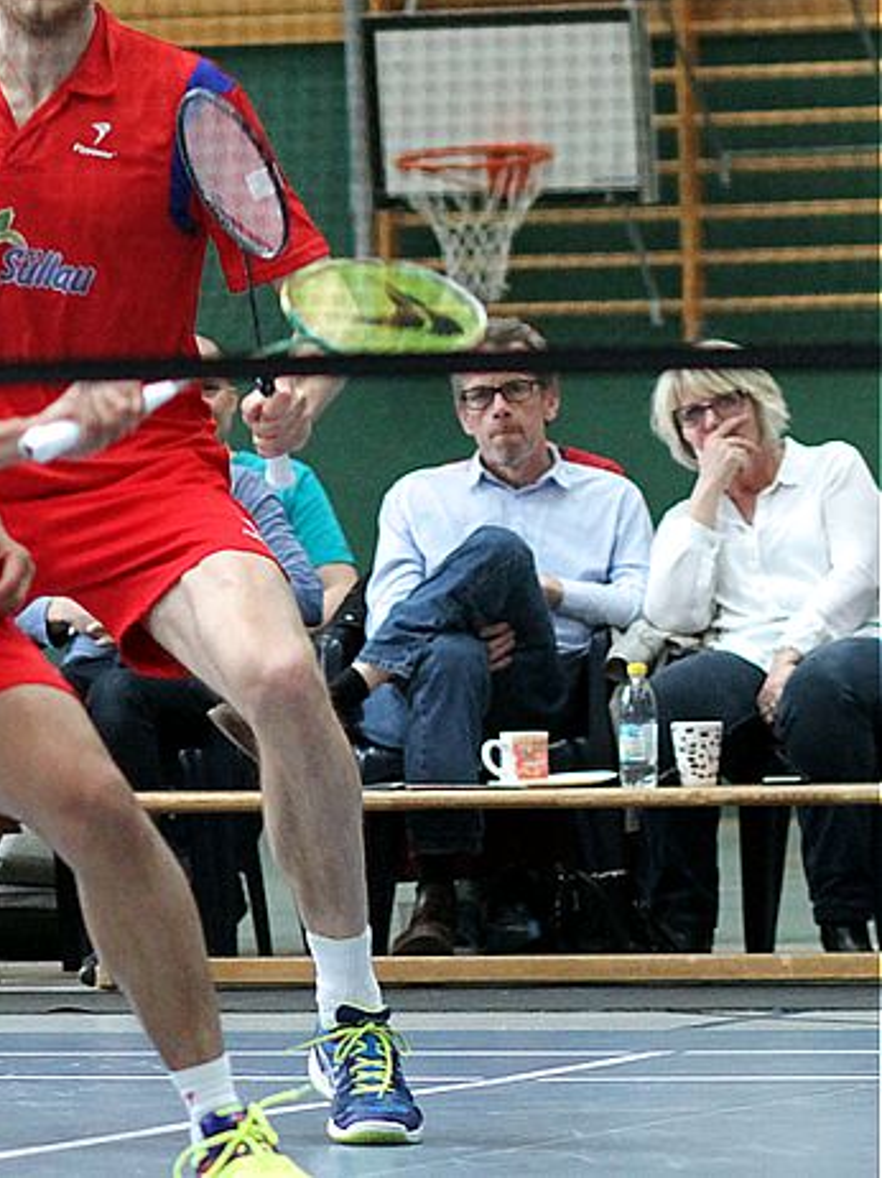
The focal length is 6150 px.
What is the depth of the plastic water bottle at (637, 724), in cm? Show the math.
Opposite edges: (637, 661), (637, 787)
Physical size ~ 25.4 cm
Size in the image = 787 - 661 = 126 px
Depth = focal length * physical size / size in the image = 6150 * 25.4 / 126 = 1239.8 cm
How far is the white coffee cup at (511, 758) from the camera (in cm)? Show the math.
Opposite edges: (481, 758), (549, 758)
Physical size ~ 13.7 cm
Size in the image = 549 - 481 = 68 px
Depth = focal length * physical size / size in the image = 6150 * 13.7 / 68 = 1239.0 cm
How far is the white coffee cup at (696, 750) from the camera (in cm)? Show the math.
Opposite edges: (696, 720), (696, 787)
Physical size ~ 13.5 cm
Size in the image = 787 - 720 = 67 px
Depth = focal length * physical size / size in the image = 6150 * 13.5 / 67 = 1239.2 cm
